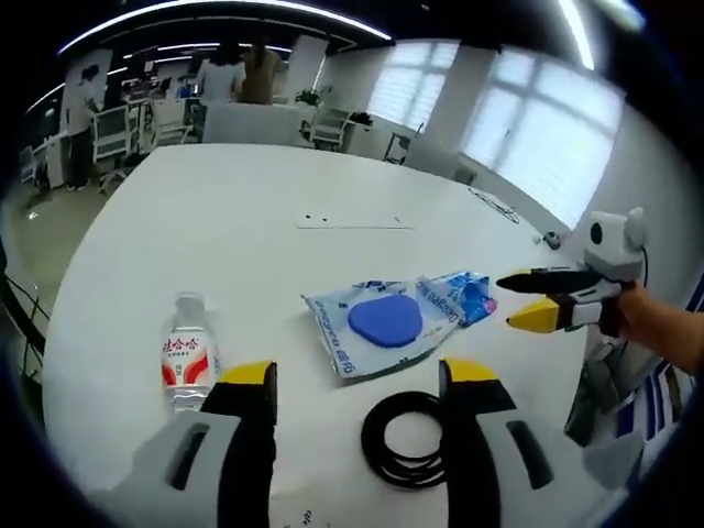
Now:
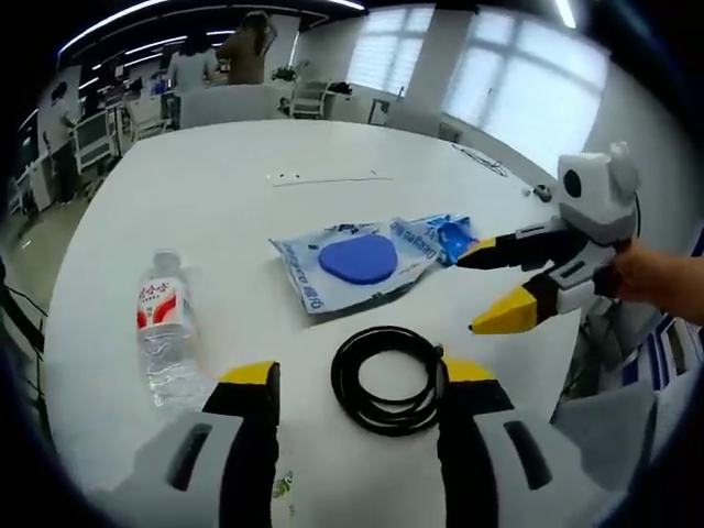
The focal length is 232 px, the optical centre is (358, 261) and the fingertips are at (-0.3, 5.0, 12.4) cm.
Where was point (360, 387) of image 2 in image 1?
[385, 445]
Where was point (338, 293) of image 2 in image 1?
[368, 357]
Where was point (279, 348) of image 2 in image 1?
[309, 405]
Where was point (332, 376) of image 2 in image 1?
[362, 437]
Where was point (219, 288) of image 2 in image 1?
[246, 340]
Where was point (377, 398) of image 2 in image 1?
[398, 455]
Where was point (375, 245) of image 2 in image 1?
[402, 306]
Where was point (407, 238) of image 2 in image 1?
[431, 299]
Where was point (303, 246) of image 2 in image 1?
[333, 305]
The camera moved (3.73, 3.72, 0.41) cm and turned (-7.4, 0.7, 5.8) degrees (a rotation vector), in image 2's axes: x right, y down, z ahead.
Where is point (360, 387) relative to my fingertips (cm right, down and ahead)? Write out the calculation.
Match in image 1: (385, 445)
Lens distortion: too large to triangulate
Depth ≈ 18.3 cm
Right of the camera ≈ 0.2 cm
Down from the camera ≈ 11.0 cm
Offset = (right, down, depth) − fingertips = (0.2, 11.0, 18.3) − (-0.3, 5.0, 12.4) = (0.5, 6.0, 5.9) cm
Between the fingers? no
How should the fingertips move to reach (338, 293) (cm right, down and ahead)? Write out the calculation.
Match in image 1: (368, 357)
Lens distortion: small
Without the rotation = (368, 357) rotated by (7.4, -0.7, -5.8) degrees = (373, 322)
Parallax in x = 373 − 338 = 35 px
Pixels from centre = 373 − 358 = 15 px
Depth = (focal length × move right − pixels from centre × move ahead) ÷ parallax = (232 × 3.73 − 15 × 0.41) ÷ 35 = (865.36 − 6.15) ÷ 35 = 859.21 ÷ 35 = 24.5 cm
Right of the camera = (x − centre x) × depth ÷ focal length = (338 − 358) × 24.5 ÷ 232 = -2.1 cm
Down from the camera = (y − centre y) × depth ÷ focal length = (293 − 261) × 24.5 ÷ 232 = 3.4 cm
Offset = (right, down, depth) − fingertips = (-2.1, 3.4, 24.5) − (-0.3, 5.0, 12.4) = (-1.8, -1.6, 12.1) cm
Between the fingers? no
